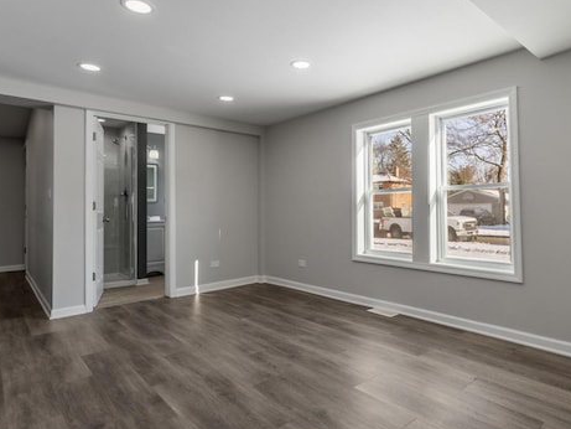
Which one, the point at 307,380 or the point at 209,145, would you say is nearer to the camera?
the point at 307,380

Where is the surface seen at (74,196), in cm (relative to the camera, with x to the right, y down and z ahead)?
(-228, -20, 381)

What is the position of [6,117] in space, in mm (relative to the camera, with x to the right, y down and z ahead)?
(-4139, -1443, 5155)

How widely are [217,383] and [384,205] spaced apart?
2.73 m

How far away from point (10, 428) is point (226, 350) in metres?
1.42

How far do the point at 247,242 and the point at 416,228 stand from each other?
2.54 m

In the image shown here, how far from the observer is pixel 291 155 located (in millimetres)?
5117

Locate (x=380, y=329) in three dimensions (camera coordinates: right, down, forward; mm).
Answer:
(866, 1047, 3408)

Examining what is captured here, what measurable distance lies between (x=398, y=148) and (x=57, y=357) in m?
3.77

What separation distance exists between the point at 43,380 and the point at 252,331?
161 centimetres

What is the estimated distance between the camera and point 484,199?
3399mm

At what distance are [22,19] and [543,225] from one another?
160 inches

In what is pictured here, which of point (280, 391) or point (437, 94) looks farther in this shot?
point (437, 94)

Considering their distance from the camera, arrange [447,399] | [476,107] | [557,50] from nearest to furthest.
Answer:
[447,399], [557,50], [476,107]

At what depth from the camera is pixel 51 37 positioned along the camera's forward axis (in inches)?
101

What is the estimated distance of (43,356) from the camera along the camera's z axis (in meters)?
2.70

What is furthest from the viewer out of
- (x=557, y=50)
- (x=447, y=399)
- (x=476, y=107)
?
(x=476, y=107)

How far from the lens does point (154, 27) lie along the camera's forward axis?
2.48m

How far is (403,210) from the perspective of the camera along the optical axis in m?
4.05

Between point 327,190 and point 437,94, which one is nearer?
point 437,94

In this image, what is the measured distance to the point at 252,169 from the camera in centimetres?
550

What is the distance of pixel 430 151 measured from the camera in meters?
3.67

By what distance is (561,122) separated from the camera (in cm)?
286
